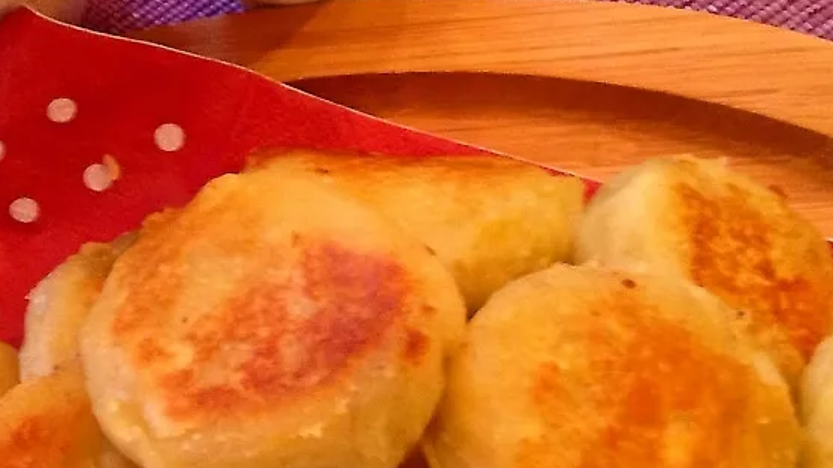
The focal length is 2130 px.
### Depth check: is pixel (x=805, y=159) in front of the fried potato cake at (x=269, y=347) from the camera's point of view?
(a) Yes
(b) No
b

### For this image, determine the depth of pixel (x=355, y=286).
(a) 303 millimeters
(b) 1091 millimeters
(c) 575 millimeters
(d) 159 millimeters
a

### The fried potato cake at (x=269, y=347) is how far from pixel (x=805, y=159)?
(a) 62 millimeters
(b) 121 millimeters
b

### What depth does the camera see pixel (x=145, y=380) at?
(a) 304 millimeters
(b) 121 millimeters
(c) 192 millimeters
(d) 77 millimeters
a

